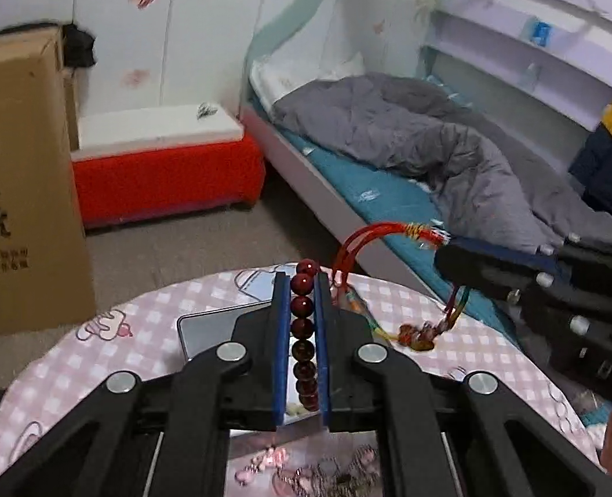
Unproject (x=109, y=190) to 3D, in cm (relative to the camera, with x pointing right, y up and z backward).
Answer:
(-69.9, 18.7, -112.5)

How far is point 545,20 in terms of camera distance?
1.24 meters

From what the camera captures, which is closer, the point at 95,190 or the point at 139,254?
the point at 95,190

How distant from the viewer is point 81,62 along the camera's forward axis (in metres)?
0.90

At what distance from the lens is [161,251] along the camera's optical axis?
4.229 ft

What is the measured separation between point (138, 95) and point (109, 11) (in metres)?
0.39

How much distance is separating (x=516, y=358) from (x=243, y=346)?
0.38 metres

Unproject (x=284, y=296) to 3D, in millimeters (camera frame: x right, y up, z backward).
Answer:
(-6, -15, -111)

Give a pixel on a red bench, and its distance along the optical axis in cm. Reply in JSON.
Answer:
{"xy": [167, 180], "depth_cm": 123.7}

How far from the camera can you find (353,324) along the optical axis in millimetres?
97

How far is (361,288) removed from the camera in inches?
15.10

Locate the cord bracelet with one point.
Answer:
[357,242]

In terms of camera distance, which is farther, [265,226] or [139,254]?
[265,226]

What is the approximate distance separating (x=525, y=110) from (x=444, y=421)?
1.95 m

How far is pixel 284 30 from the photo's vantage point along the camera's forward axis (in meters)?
1.39

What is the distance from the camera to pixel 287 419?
0.20 m

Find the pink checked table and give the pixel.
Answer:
(80, 394)

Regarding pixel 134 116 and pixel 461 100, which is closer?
pixel 134 116

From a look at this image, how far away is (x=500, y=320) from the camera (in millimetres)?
771

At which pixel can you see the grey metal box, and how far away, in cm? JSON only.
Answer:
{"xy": [207, 331], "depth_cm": 24.2}

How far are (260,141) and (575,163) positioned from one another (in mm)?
1350

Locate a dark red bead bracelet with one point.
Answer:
[303, 336]

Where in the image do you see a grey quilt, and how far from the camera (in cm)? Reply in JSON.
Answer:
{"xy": [416, 145], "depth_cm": 113.3}
